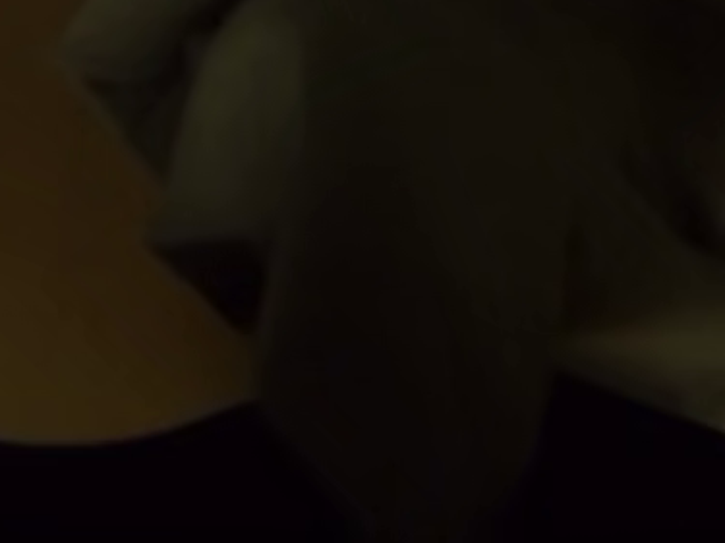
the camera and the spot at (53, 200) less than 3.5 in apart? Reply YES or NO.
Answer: NO.
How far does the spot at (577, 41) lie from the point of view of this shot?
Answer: 6.0 in.
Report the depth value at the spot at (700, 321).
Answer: 6.4 in.
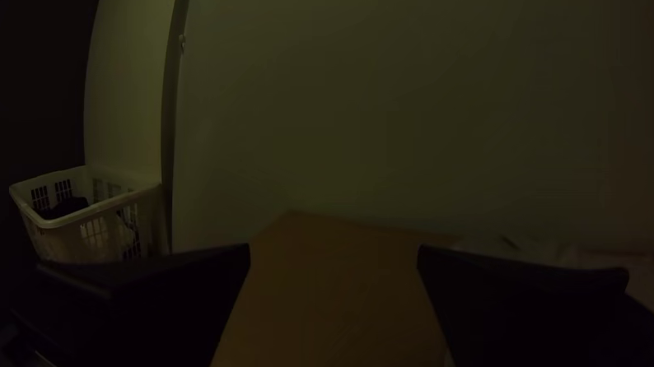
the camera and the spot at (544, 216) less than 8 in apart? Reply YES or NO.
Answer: NO.
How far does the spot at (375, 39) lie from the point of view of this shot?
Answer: 20.7 in.
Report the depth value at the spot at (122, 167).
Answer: 30.5 in.
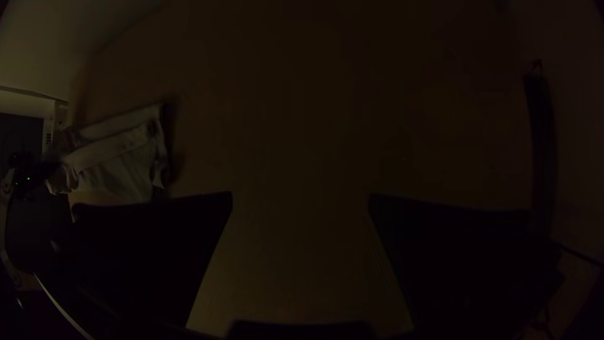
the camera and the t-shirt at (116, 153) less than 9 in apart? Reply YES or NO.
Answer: NO.
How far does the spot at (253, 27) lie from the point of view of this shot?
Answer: 10.1 in.
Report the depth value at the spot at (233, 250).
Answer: 9.9 in.
